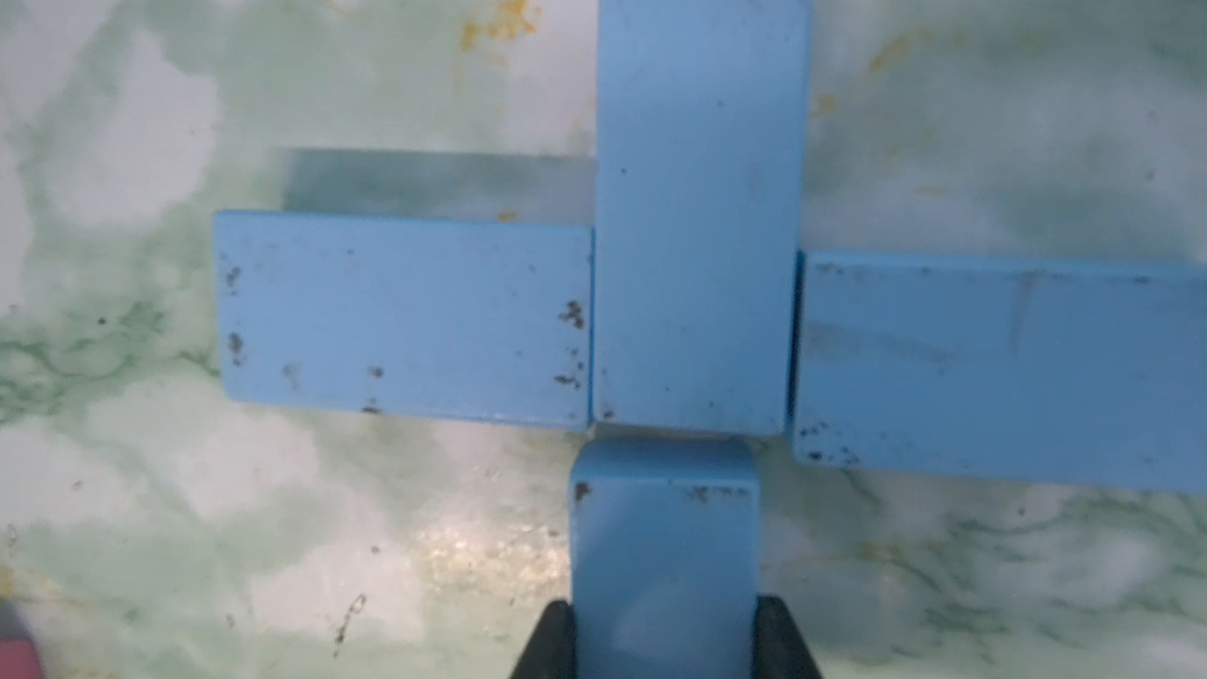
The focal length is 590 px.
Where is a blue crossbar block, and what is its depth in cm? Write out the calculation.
Position in the image: (405, 318)
Edge pixels: (218, 309), (591, 327)
Apparent size = sqrt((591 - 218)^2 + (327 - 309)^2) = 373 px
True size: about 5.9 cm
Distance from the camera = focal length * true size / apparent size = 590 * 5.9 / 373 = 9.3 cm
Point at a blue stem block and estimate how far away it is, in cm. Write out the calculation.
Position in the image: (701, 194)
Edge pixels: (596, 191), (800, 200)
Apparent size = sqrt((800 - 596)^2 + (200 - 191)^2) = 204 px
True size: about 2.9 cm
Distance from the camera = focal length * true size / apparent size = 590 * 2.9 / 204 = 8.4 cm
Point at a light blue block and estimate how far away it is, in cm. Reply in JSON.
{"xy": [664, 539], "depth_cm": 8.6}
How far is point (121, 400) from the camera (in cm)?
11.6
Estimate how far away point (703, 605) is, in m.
0.088
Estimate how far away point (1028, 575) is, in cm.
10.0
